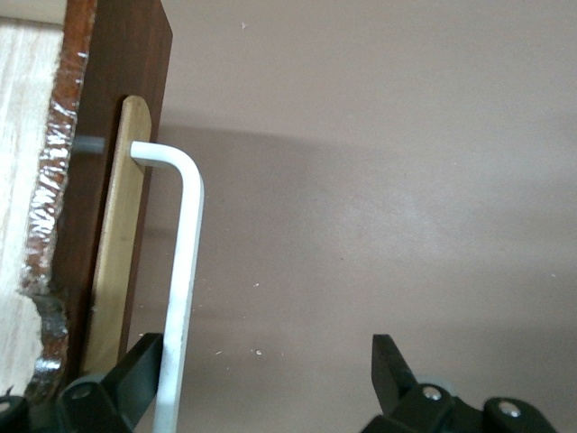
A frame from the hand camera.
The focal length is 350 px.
<question>Quick one: depth of the white handle near (184, 262)?</question>
<answer>13.8 cm</answer>
<question>What's the planar correction from the current tool axis to the white handle near (184, 262)?</question>
<answer>left by 3.2 cm and up by 4.8 cm</answer>
